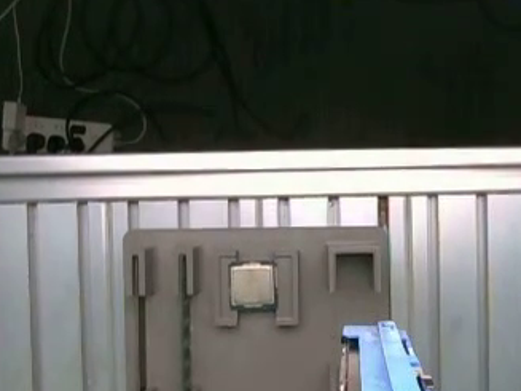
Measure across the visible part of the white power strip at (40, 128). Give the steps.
Physical size ≈ 20.8 cm
Edge pixels: (2, 126), (107, 132)
Size in the image = √((107 − 2)² + (132 − 126)²) = 105 px
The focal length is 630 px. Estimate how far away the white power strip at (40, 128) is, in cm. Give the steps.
Distance = focal length × physical size ÷ size in the image = 630 × 20.8 ÷ 105 = 124.8 cm
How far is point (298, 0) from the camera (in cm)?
132.1
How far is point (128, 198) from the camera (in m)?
0.50
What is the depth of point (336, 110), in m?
1.33
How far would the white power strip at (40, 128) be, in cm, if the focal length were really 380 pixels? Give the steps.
Distance = focal length × physical size ÷ size in the image = 380 × 20.8 ÷ 105 = 75.3 cm
